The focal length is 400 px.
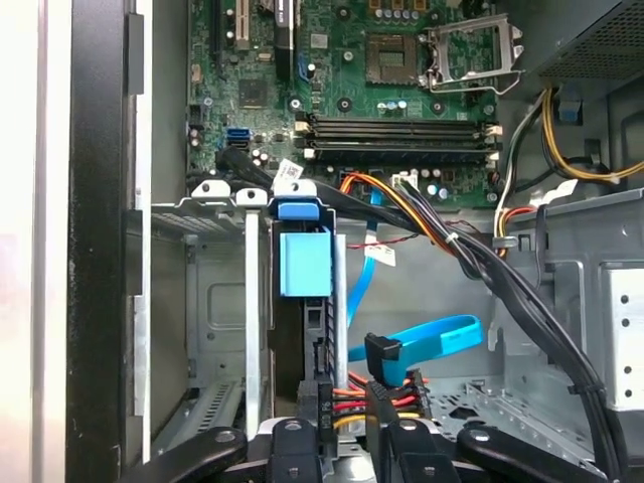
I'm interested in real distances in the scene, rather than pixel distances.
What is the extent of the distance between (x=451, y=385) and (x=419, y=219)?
0.151 metres

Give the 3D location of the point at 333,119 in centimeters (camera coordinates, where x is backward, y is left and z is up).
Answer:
(-30.2, -1.1, 9.6)

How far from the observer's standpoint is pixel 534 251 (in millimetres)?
259

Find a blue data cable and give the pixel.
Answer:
(433, 336)

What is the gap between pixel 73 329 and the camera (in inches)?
5.49

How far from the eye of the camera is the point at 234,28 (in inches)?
11.84

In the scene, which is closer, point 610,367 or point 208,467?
point 208,467

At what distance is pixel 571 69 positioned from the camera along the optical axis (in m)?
0.286

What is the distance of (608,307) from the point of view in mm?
172

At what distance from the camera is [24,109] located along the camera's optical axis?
0.310 metres

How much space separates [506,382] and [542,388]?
42mm

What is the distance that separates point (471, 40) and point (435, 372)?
10.69 inches

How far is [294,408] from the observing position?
166 millimetres

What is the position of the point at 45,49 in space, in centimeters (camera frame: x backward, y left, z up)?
(-31.5, 21.8, 15.7)

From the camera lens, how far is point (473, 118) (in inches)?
12.63

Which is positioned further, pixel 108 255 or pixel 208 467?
pixel 108 255

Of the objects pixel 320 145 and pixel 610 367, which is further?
pixel 320 145

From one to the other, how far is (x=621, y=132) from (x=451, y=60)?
0.157 meters
